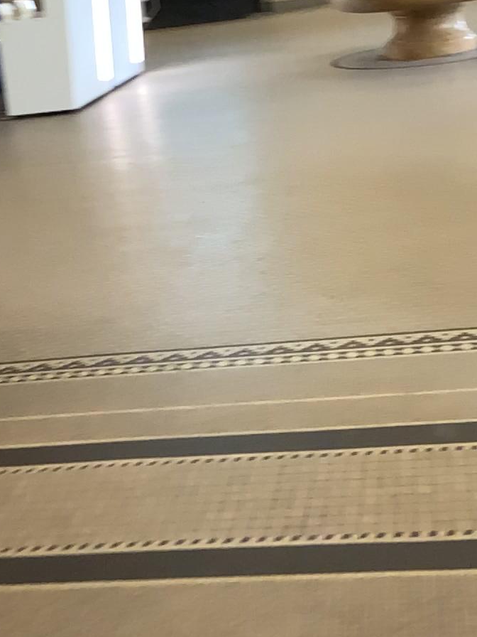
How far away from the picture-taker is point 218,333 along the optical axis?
4.16m

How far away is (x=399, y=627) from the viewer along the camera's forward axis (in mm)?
2336

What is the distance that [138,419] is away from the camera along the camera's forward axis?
3527mm

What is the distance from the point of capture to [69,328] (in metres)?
4.39

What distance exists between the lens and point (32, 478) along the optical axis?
322cm

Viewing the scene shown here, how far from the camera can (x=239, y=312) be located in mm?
4332

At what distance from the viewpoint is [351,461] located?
10.1ft

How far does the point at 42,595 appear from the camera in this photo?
2.64 m

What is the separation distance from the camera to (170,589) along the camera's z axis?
2593 mm
